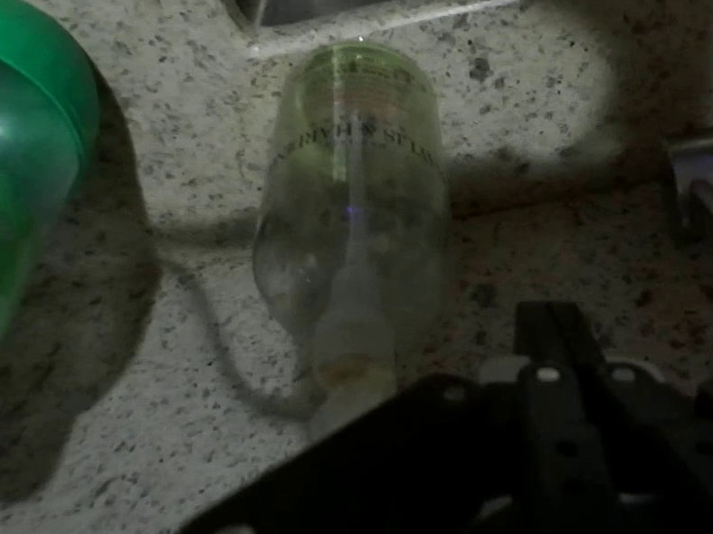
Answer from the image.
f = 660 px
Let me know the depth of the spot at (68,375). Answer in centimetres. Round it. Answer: It's about 36 centimetres away.
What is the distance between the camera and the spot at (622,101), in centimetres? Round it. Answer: The depth is 31 centimetres.
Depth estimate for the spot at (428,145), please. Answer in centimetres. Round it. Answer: Somewhere near 26 centimetres.
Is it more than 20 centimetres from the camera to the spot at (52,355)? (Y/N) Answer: Y.
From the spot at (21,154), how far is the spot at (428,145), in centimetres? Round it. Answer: Looks like 14 centimetres.
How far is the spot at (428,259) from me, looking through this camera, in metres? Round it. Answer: Maybe 0.24 metres.
